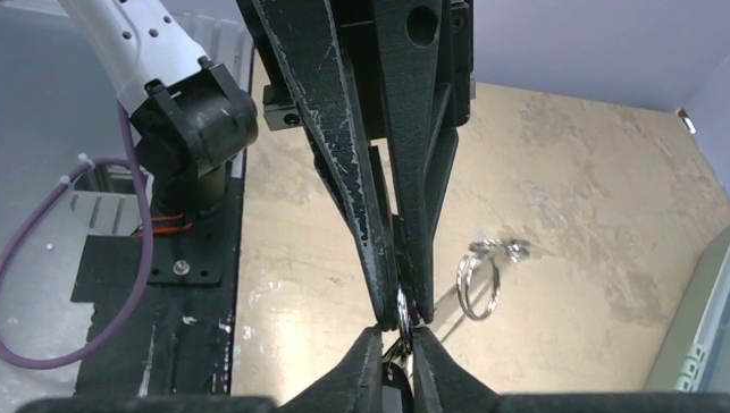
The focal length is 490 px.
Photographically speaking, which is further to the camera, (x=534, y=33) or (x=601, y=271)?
(x=534, y=33)

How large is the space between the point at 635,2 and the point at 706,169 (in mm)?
287

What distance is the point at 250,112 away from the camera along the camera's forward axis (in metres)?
0.419

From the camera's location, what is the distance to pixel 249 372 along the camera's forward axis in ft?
1.362

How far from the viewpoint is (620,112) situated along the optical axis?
2.560ft

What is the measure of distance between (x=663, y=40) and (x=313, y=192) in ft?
1.968

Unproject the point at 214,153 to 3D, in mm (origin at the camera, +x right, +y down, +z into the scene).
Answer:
(-117, -41, 399)

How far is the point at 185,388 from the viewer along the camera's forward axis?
395 mm

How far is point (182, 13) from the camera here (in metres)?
0.677

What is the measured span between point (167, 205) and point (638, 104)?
0.781 metres

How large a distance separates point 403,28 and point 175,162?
0.306m

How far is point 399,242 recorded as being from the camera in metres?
0.140

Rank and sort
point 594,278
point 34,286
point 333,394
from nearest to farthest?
1. point 333,394
2. point 34,286
3. point 594,278

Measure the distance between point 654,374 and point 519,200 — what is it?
0.811 ft

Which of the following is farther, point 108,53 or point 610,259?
point 610,259

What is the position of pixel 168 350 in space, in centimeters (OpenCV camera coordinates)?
(-16.0, 11.8, 41.0)

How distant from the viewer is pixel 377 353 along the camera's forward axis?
0.362ft

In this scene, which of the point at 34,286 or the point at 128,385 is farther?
the point at 34,286

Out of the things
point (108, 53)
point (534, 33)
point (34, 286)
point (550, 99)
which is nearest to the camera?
point (108, 53)

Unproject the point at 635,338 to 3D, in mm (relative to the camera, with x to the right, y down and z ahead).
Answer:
(301, 147, 517)

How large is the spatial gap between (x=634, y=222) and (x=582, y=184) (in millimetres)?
84

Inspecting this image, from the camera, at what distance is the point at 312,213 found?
0.528m

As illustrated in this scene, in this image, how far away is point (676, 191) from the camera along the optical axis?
2.271ft
